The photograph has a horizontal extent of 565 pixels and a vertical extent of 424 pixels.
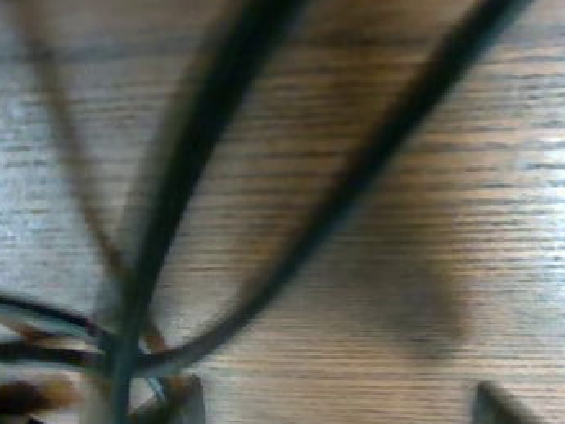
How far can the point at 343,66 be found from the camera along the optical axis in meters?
0.07

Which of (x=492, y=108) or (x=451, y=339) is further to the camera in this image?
(x=451, y=339)

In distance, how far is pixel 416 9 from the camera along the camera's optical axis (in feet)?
0.20

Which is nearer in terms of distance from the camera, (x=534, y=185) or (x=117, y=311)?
(x=534, y=185)

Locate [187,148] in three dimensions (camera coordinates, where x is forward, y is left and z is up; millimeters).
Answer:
(80, 14, 9)

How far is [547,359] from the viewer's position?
0.309 feet

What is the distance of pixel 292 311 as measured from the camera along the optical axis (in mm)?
98

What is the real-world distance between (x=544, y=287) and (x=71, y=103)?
3.10 inches

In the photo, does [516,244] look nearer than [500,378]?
Yes

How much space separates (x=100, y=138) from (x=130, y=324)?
0.04 m

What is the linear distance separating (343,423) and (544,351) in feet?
0.16

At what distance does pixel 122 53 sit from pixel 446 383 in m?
0.08

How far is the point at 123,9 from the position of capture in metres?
0.07

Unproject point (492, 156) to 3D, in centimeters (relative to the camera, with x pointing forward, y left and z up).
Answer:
(7.1, -2.9, 0.8)

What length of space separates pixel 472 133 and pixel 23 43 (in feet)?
0.20

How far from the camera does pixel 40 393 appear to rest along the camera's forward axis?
13.1cm

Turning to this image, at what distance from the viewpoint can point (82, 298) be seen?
10.7cm

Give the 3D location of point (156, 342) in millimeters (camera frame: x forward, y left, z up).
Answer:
(112, 25, -27)

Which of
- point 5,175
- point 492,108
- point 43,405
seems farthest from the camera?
point 43,405

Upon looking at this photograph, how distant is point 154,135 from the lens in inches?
3.15

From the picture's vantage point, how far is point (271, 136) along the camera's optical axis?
0.250 ft

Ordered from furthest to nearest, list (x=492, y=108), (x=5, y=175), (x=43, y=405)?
(x=43, y=405), (x=5, y=175), (x=492, y=108)

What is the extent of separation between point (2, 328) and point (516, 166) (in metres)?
0.11
